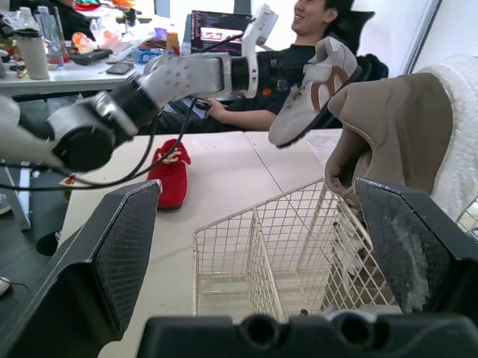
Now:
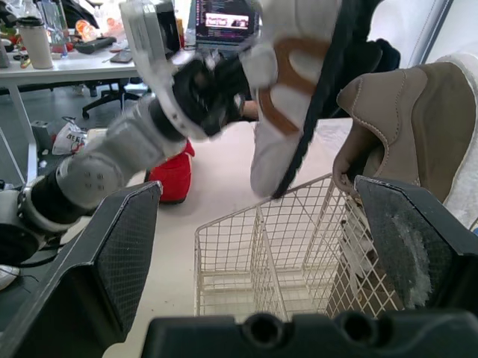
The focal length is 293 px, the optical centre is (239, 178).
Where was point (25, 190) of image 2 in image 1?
moved
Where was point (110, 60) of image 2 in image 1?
[107, 71]
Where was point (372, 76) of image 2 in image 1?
[359, 85]
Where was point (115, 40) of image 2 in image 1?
[111, 52]
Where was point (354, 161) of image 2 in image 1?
[344, 165]
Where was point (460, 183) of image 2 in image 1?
[441, 182]
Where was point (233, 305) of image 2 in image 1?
[230, 307]
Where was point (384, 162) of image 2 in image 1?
[371, 164]
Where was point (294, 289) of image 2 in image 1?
[289, 291]
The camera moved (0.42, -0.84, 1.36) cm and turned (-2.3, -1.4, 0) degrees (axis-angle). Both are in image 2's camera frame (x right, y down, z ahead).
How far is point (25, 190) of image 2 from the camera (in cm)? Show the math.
In image 1: it moved, so can't triangulate
Estimated depth ≈ 29.1 cm
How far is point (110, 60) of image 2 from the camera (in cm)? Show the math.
In image 1: (107, 71)
Lens distortion: small
Without the rotation = (107, 71) rotated by (2.3, 1.4, 0) degrees = (114, 59)
Disparity in x = 114 − 110 = 4 px, too small to triangulate
Estimated depth ≈ 119.6 cm
